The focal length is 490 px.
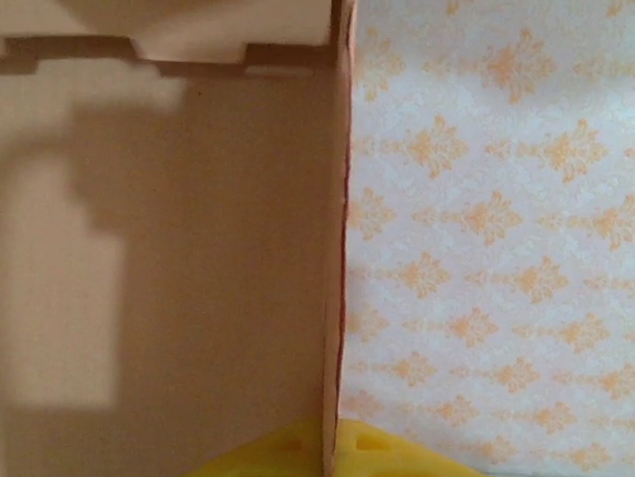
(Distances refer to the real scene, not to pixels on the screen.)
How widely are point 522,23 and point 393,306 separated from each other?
30.5 centimetres

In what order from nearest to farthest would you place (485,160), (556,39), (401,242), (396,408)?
(556,39) → (485,160) → (401,242) → (396,408)

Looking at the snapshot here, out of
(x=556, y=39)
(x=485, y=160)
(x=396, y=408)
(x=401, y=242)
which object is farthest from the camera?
(x=396, y=408)

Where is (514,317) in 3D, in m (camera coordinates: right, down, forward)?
(0.221, 0.088, 0.543)

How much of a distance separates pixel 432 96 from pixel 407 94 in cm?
2.2

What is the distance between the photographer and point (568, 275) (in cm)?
50.6

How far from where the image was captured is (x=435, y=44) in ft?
1.339

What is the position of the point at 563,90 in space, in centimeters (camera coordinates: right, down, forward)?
(20.9, -12.6, 41.4)

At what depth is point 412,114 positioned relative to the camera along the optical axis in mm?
439

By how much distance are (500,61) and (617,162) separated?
5.78 inches

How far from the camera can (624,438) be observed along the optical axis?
622mm

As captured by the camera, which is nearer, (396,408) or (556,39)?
(556,39)

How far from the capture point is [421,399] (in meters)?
0.625

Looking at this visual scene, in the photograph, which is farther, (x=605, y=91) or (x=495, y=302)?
(x=495, y=302)

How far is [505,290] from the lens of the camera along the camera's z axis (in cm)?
52.5

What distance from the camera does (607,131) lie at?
0.427 m

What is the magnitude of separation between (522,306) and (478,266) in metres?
0.074

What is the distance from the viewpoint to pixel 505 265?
50.9cm

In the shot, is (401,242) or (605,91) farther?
(401,242)

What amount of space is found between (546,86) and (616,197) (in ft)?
0.439

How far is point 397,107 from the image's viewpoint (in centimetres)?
43.8

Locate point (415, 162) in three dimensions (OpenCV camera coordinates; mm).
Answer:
(92, -71, 462)
